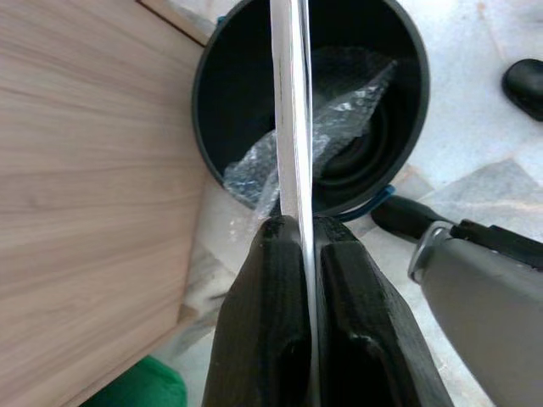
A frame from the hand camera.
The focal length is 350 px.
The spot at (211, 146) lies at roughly 17.4 inches from the camera.
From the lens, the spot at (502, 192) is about 22.9 inches away.
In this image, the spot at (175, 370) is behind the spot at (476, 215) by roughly 9.6 inches.
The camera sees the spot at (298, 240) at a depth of 3.1 inches.
